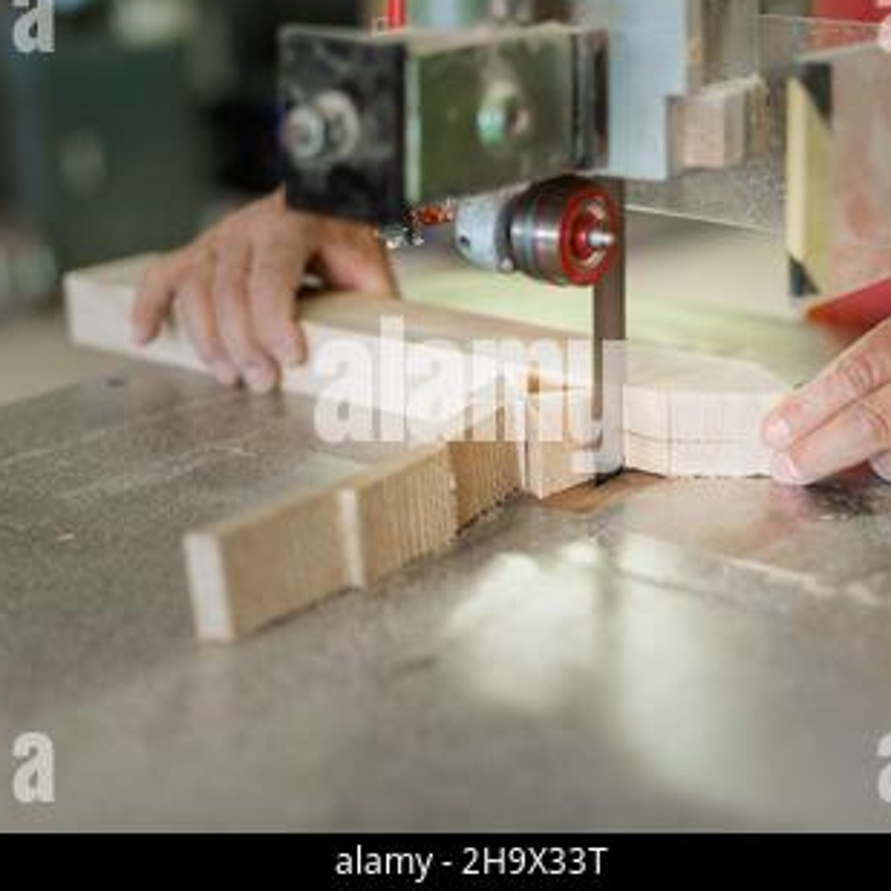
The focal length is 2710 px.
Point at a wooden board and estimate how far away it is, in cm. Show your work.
Location: (442, 436)
Edge pixels: (73, 338), (782, 390)
Span in the image = √((782 − 73)² + (390 − 338)²) = 711 px
Actual span ≈ 33.8 cm
Distance from the camera = focal length × actual span ÷ span in the image = 2710 × 33.8 ÷ 711 = 128.8 cm
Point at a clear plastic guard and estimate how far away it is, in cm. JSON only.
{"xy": [834, 157], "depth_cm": 111.4}
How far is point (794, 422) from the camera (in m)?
1.276
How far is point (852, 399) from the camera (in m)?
1.268
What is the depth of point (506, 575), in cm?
119.1
